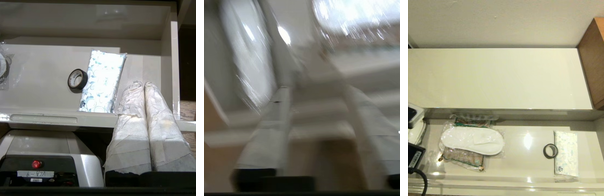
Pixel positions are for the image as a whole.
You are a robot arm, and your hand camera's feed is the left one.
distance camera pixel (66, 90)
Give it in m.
About 0.556 m.
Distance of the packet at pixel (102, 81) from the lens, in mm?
Looks like 506 mm.
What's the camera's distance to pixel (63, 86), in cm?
56.1 cm.
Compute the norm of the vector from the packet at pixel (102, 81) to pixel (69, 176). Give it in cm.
Roughly 35.9 cm in a straight line.
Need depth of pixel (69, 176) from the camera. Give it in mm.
Estimated at 629 mm.
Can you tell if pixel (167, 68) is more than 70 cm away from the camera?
Nope
